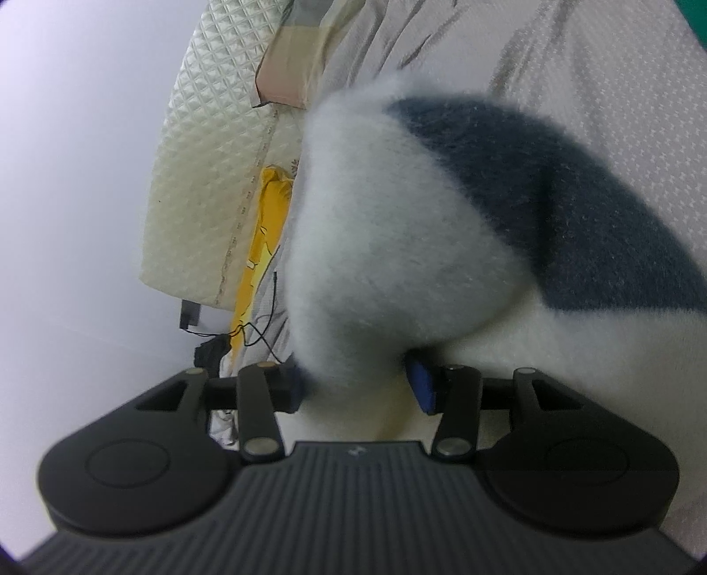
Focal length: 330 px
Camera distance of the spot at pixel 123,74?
79.2 centimeters

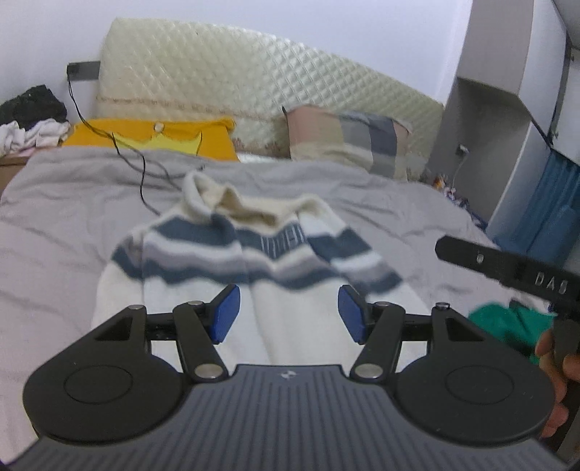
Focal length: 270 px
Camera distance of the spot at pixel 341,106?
123.9 centimeters

